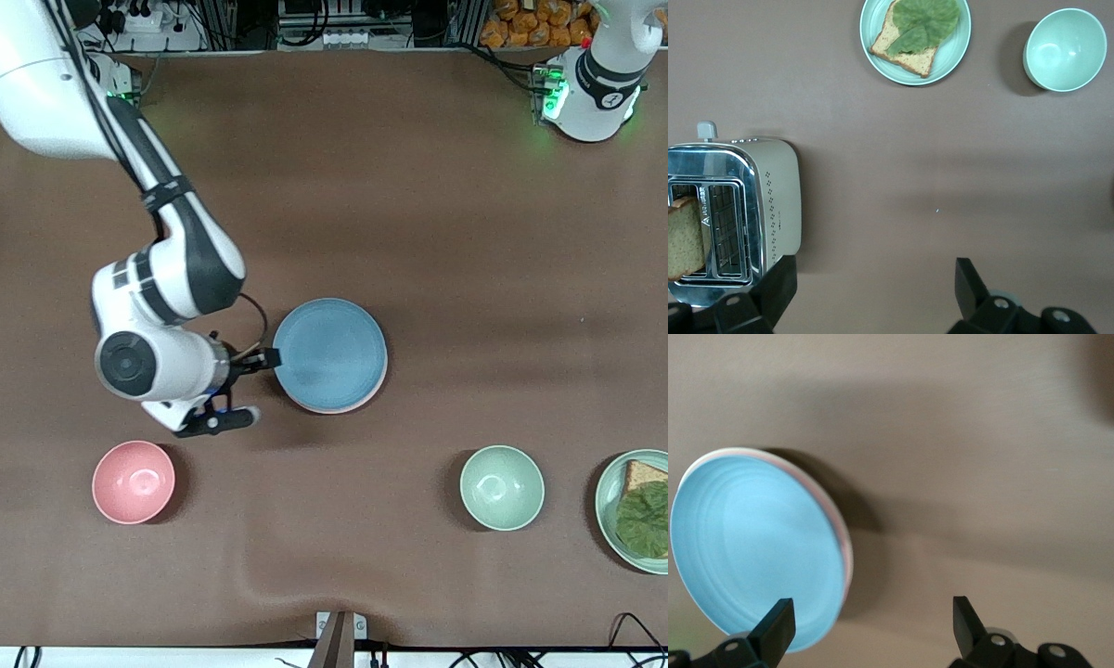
Q1. For my depth test, please say which of the toaster at (772, 201) and the point at (869, 113) is the farther object.
[1] the toaster at (772, 201)
[2] the point at (869, 113)
A1. 2

Q2. Please identify which of the point at (861, 237) and the point at (909, 61) is nearest the camera.
[1] the point at (909, 61)
[2] the point at (861, 237)
A2. 1

Q3. Is the point at (876, 19) further back in the scene than the point at (1094, 269)?
[1] Yes
[2] No
A3. 2

